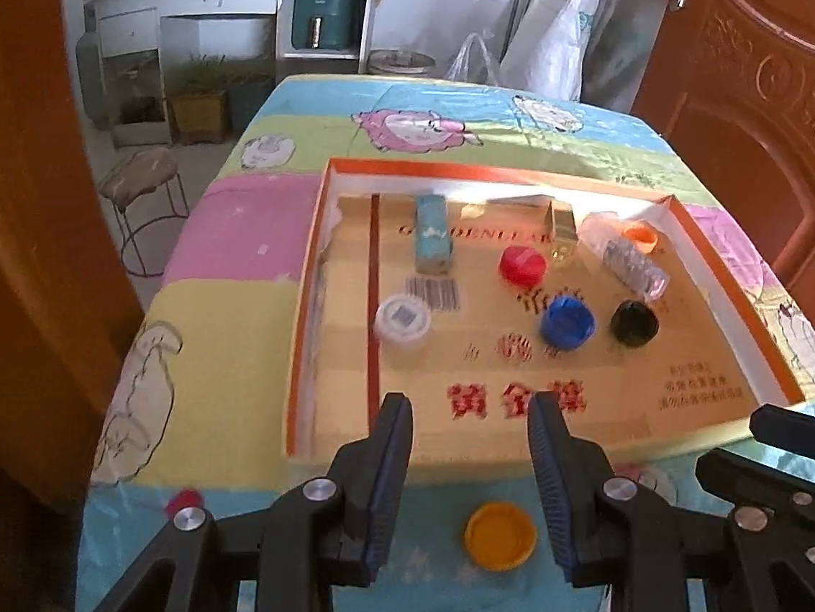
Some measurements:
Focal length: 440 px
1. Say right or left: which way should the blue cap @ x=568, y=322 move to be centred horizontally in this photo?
left
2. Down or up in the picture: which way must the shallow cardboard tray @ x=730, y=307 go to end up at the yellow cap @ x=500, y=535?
down
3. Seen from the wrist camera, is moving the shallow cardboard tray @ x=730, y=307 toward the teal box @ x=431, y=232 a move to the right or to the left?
left
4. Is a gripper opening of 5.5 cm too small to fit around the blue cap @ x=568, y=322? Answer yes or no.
no
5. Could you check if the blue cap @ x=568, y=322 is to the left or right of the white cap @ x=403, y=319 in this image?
right
